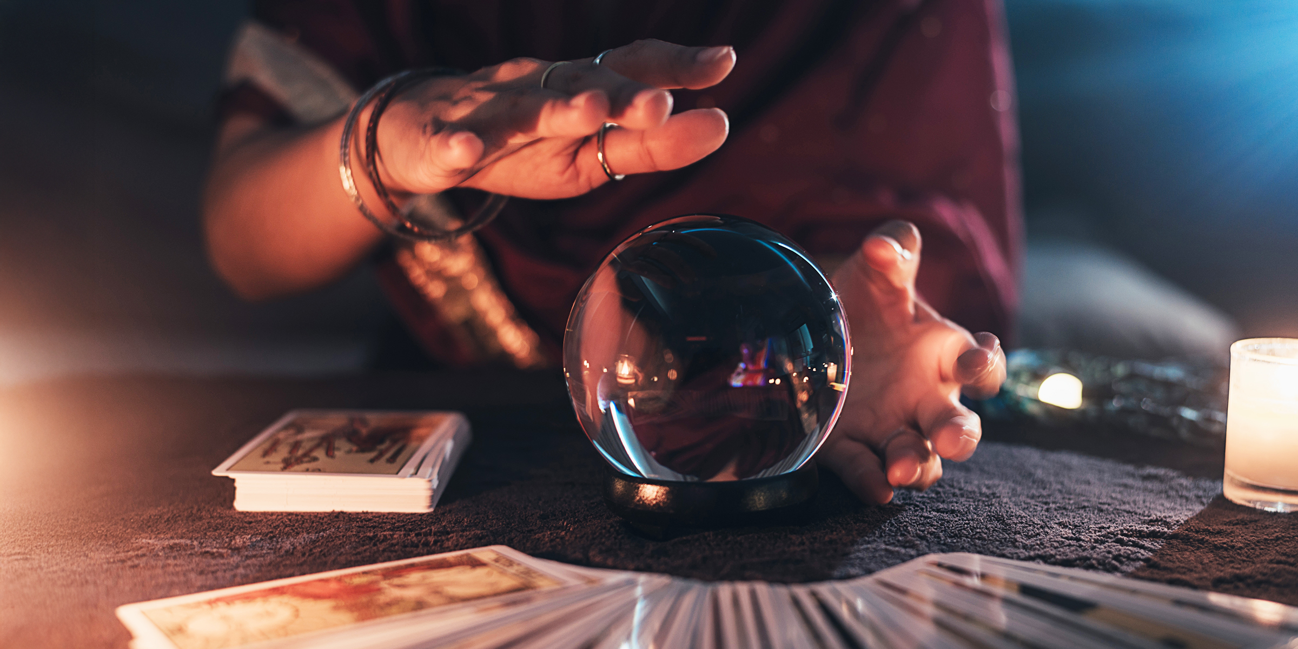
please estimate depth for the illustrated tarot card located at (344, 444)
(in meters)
0.42 meters

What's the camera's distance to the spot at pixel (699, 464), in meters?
0.32 meters

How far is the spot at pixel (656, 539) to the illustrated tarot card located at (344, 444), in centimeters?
17 centimeters

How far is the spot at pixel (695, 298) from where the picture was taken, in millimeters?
307 millimeters

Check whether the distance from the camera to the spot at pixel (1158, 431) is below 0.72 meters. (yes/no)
yes

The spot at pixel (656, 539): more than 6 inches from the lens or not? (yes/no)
yes

